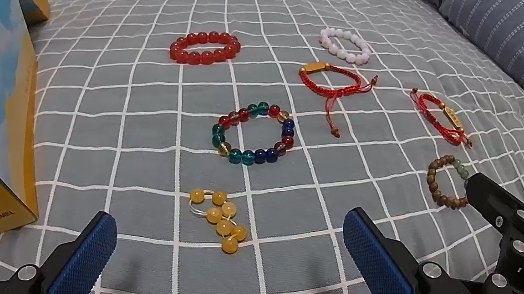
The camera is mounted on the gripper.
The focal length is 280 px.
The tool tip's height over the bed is 4.5 centimetres.
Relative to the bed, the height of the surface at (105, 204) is 0.0 centimetres.
